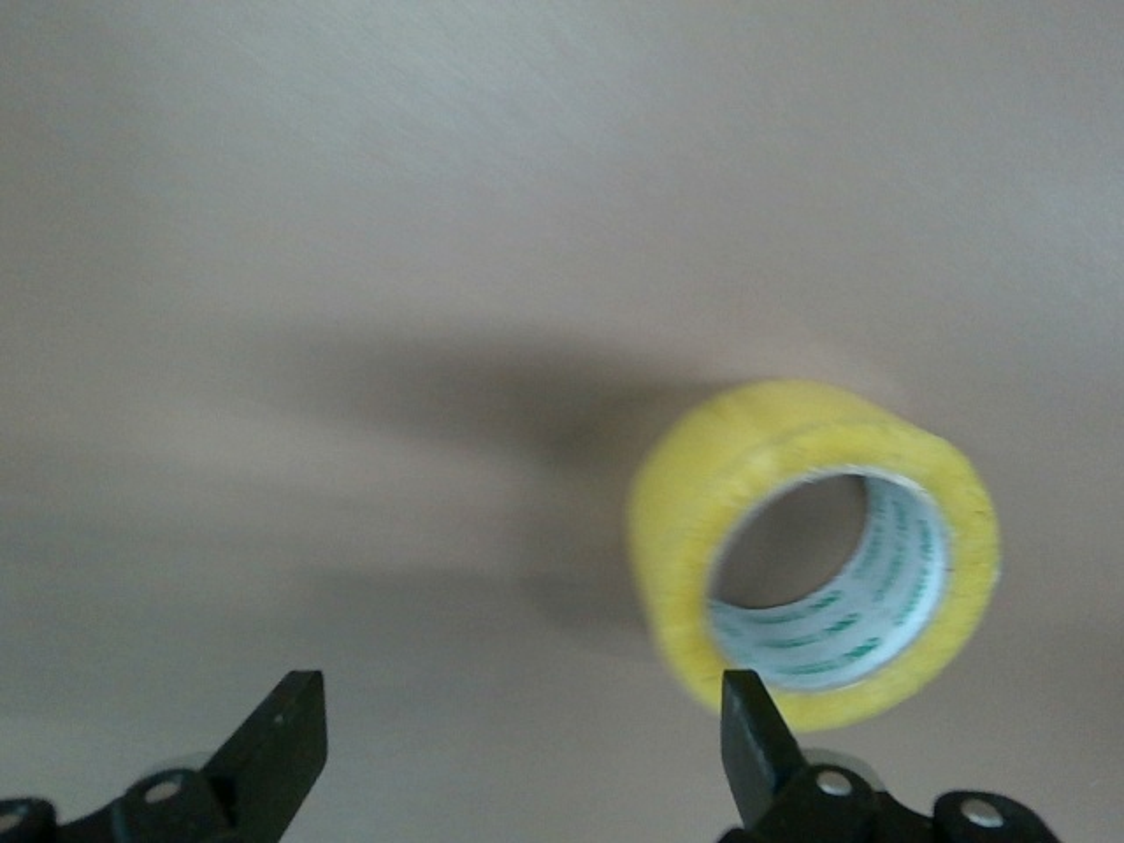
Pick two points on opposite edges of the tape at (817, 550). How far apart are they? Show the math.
Actual span ≈ 12.0 cm
Edge pixels: (636, 477), (966, 642)
Span in pixels = √((966 − 636)² + (642 − 477)²) = 369 px
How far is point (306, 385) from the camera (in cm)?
21.9
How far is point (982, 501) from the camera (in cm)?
20.7
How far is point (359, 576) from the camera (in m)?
0.242
